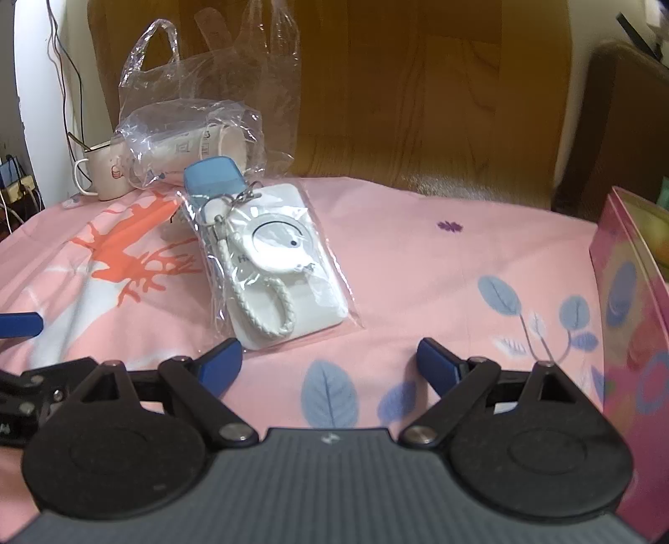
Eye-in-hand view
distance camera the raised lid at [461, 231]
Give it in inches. not in the image
Point to a pink bedsheet, then give the depth in inches. [418, 260], 9.1 in
Where in the image can you see a white phone case? [281, 268]
